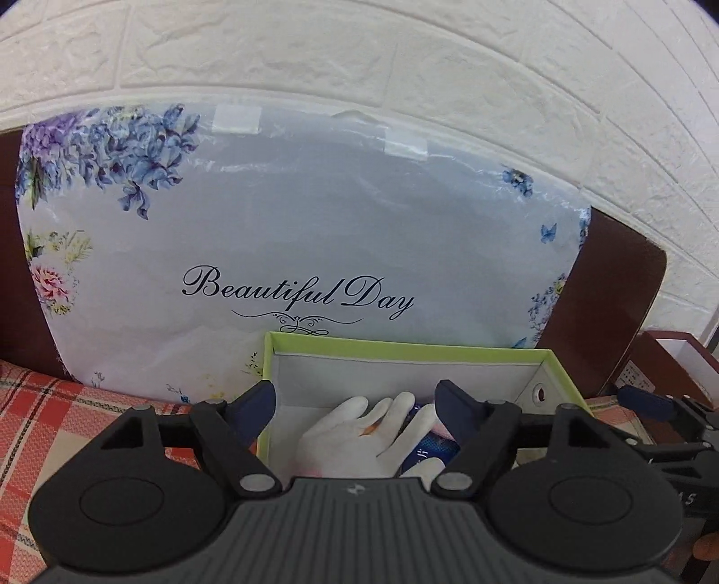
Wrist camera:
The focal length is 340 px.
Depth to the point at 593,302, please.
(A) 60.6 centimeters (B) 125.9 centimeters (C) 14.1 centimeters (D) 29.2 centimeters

(D) 29.2 centimeters

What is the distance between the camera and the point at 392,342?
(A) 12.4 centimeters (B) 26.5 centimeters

(B) 26.5 centimeters

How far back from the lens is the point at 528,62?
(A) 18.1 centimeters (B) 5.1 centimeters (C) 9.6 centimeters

(A) 18.1 centimeters

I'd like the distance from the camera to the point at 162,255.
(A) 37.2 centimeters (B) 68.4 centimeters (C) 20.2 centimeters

(C) 20.2 centimeters

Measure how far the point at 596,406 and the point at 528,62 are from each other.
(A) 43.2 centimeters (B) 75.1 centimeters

(A) 43.2 centimeters

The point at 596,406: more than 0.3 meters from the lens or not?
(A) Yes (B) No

(A) Yes

